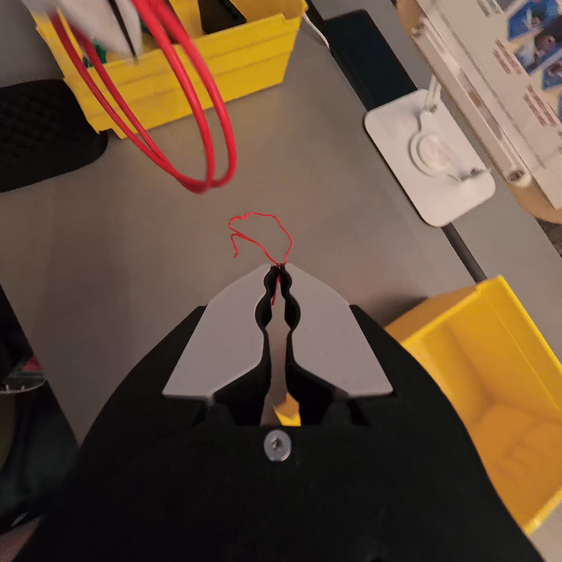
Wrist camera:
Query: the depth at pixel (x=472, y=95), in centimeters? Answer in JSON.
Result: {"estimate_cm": 25.5}
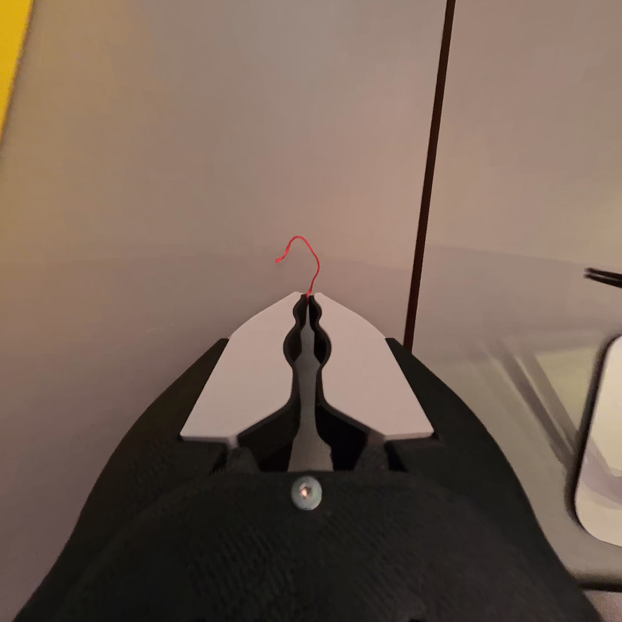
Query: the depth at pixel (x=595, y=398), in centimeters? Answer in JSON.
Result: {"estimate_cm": 21.4}
